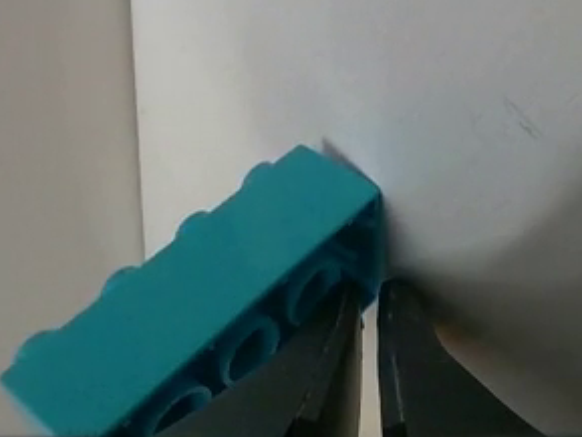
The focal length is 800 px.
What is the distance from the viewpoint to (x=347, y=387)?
9.3 cm

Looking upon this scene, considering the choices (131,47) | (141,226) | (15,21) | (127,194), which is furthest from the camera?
(141,226)

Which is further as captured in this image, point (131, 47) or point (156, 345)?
point (131, 47)

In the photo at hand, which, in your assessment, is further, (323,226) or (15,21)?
(15,21)

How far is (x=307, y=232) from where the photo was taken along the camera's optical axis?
0.13 metres

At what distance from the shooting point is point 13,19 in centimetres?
21.6

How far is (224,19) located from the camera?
17.0cm

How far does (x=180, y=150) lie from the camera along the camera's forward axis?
25.5cm

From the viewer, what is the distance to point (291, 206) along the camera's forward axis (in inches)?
5.39

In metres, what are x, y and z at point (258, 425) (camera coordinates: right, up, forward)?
(-0.003, -0.021, 0.083)

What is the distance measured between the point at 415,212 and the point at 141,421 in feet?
0.17

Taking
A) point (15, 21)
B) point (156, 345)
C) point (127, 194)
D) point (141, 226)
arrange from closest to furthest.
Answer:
point (156, 345), point (15, 21), point (127, 194), point (141, 226)

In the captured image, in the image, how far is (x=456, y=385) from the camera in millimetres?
91

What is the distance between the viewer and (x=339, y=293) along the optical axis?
13.3 cm

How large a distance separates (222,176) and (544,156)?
14.1cm

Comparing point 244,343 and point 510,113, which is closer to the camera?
point 510,113

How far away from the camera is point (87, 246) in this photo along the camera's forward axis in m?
0.38

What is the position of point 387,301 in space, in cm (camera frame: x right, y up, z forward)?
(1.6, -1.4, 13.1)

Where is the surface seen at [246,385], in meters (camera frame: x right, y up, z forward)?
(-0.005, -0.020, 0.096)

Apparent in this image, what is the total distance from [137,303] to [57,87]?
0.483 feet

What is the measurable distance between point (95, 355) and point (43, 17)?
13.1 cm
